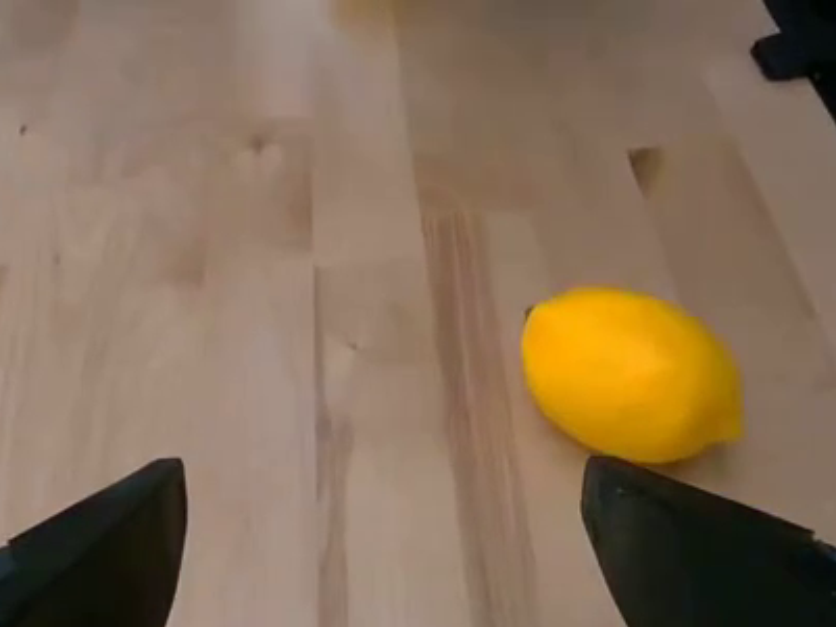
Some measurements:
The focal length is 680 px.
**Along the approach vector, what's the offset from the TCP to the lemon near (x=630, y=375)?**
about 89 millimetres

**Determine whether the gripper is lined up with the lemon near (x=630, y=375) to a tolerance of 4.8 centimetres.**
no

